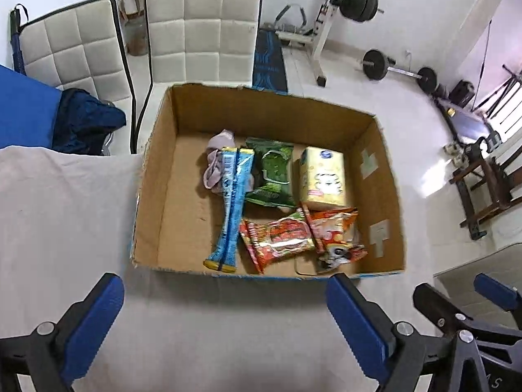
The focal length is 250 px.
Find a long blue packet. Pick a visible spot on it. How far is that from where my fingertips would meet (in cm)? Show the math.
Where the fingertips would meet: pixel (224, 265), depth ~ 13.1 cm
Long blue packet: pixel (231, 205), depth ~ 32.2 cm
Ahead = object depth - fingertip depth = 32.2 - 13.1 = 19.1 cm
Right of the fingertips ~ 0.9 cm
Down from the fingertips ~ -2.8 cm
Straight-line distance = sqrt(ahead**2 + right**2 + down**2) = sqrt(19.1**2 + 0.9**2 + (-2.8)**2) = 19.3 cm
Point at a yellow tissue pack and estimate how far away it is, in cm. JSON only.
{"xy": [325, 178], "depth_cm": 34.4}
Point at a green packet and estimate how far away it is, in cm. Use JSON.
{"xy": [271, 177], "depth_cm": 34.2}
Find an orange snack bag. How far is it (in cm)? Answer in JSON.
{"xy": [337, 231], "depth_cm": 31.0}
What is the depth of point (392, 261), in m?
0.273
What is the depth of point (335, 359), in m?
0.290
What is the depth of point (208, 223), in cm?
35.6
